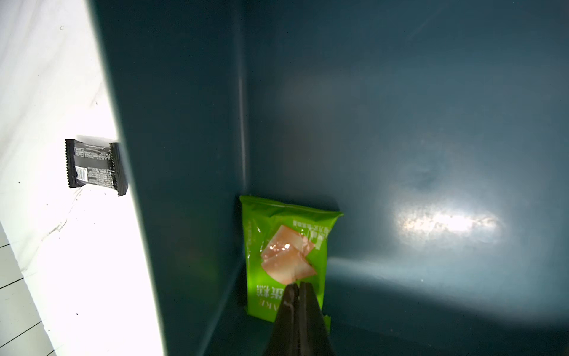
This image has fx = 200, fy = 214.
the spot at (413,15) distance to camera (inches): 2.9
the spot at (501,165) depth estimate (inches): 2.9
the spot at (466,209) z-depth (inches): 3.3
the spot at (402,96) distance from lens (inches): 3.1
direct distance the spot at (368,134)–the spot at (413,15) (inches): 1.7
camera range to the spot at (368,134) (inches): 3.4
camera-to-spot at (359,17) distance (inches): 3.1
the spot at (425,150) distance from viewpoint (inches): 3.2
